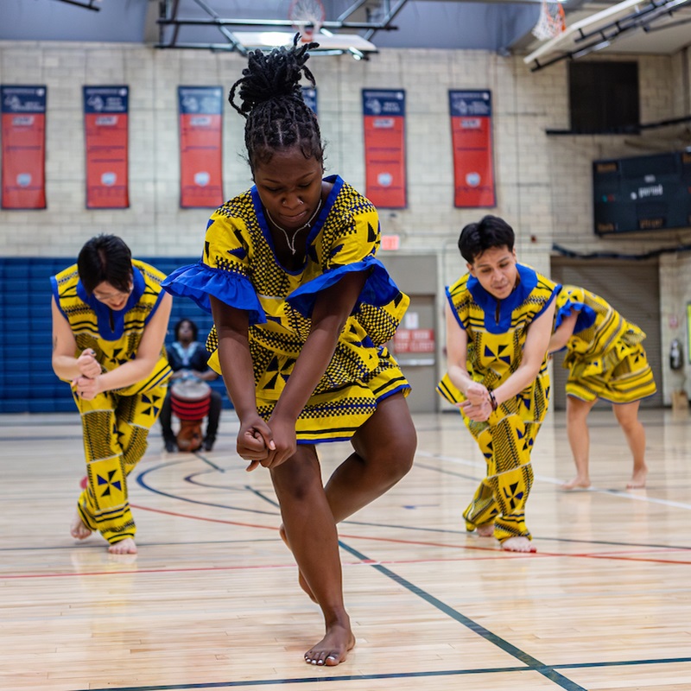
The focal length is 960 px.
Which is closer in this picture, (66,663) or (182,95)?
(66,663)

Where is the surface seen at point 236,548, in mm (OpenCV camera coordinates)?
(-473, 880, 4137)

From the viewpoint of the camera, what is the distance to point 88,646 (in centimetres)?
254

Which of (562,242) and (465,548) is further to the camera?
(562,242)

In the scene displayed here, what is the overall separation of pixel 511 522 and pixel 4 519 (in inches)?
109

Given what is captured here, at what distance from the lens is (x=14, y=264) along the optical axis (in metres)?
15.1

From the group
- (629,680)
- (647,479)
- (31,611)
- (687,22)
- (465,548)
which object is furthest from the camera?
(687,22)

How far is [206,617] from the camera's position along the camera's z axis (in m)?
2.89

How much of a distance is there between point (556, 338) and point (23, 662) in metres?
3.45

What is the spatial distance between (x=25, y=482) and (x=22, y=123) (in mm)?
9835

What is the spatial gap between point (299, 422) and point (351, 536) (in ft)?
6.83

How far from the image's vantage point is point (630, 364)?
249 inches

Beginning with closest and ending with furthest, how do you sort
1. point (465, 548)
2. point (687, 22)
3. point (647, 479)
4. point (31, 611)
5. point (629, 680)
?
point (629, 680)
point (31, 611)
point (465, 548)
point (647, 479)
point (687, 22)

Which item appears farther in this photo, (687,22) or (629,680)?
(687,22)

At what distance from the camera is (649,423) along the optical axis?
13.0 meters

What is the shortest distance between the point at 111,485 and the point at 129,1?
1323cm

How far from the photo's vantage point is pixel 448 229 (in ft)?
54.0

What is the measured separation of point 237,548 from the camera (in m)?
4.13

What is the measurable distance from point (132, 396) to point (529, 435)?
174cm

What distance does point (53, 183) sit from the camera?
15281 mm

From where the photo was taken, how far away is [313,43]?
8.68 ft

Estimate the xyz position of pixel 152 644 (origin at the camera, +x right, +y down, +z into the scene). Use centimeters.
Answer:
(-52, 80, 256)

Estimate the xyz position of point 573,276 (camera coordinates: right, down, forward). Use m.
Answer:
(4.06, -1.23, 17.08)
